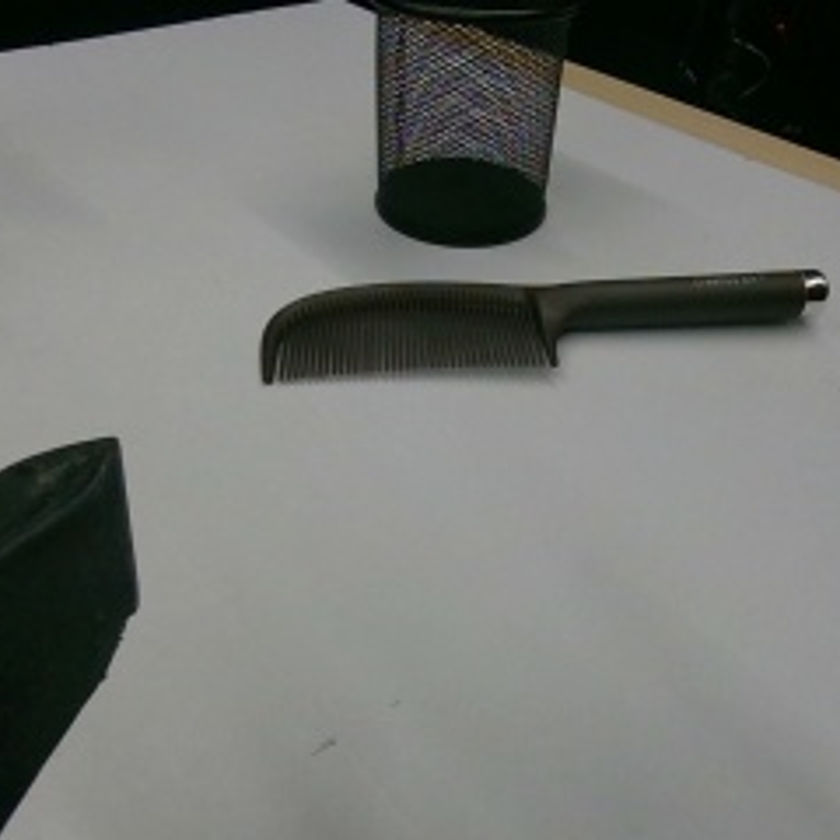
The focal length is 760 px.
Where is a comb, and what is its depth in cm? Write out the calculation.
Pixel: (432, 327)
Opposite edges: (265, 337), (807, 307)
Apparent size = √((807 − 265)² + (337 − 307)²) = 543 px
Real size ≈ 20.8 cm
Depth = focal length × real size / apparent size = 760 × 20.8 / 543 = 29.1 cm
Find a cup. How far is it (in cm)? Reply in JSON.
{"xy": [467, 120], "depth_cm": 30.5}
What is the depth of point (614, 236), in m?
0.355
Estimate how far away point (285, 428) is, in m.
0.252
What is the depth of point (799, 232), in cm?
36.5
